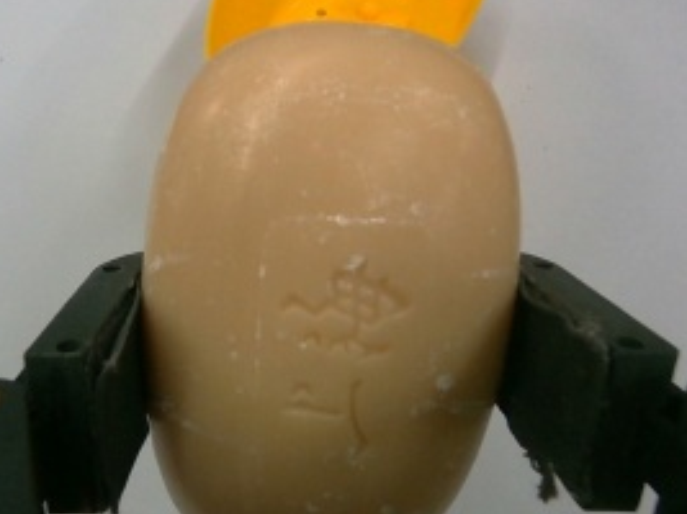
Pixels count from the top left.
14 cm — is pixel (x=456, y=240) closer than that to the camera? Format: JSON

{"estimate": true}

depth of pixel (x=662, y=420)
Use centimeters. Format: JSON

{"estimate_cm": 7.2}

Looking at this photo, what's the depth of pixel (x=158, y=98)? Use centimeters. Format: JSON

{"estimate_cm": 21.8}

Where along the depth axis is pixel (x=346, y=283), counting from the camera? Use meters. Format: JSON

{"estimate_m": 0.074}

